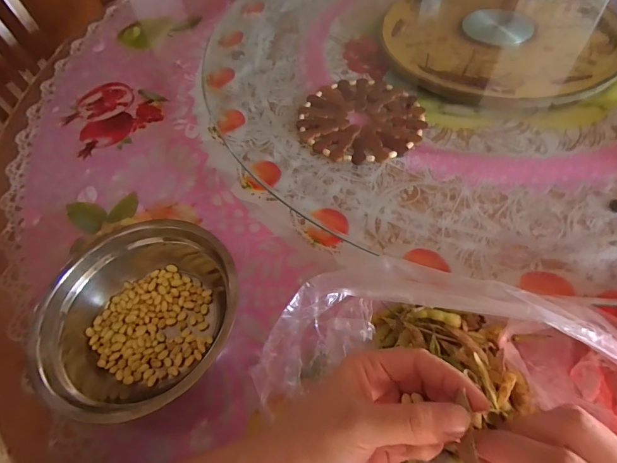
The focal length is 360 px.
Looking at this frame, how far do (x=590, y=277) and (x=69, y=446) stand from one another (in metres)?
0.47

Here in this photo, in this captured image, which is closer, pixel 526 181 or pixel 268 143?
pixel 526 181

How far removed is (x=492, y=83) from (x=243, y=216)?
354mm

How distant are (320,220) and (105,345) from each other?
0.762ft

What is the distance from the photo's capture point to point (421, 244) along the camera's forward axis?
0.36 metres

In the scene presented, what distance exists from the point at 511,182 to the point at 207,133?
0.38 metres

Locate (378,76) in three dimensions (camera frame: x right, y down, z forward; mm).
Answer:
(100, -220, 507)

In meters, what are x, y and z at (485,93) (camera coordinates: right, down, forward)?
(0.220, -0.171, 0.446)

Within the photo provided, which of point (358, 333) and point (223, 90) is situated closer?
point (358, 333)

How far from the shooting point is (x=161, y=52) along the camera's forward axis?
611 mm

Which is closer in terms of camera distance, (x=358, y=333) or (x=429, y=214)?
(x=358, y=333)

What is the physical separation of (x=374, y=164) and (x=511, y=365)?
0.24 meters

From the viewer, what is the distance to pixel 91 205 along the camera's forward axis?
1.403 feet

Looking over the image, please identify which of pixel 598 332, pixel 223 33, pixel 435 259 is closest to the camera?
pixel 598 332

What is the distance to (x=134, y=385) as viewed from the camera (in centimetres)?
30.9

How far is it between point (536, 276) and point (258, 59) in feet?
1.57

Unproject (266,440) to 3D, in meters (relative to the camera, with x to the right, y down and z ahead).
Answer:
(-0.024, 0.119, 0.204)

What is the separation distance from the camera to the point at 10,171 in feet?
1.55

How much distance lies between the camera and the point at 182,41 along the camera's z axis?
0.62 m

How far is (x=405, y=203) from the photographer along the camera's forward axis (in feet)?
1.27

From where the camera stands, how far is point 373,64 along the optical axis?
0.53m

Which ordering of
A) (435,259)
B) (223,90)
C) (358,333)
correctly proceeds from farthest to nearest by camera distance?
1. (223,90)
2. (435,259)
3. (358,333)

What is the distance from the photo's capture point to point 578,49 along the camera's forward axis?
1.566 feet
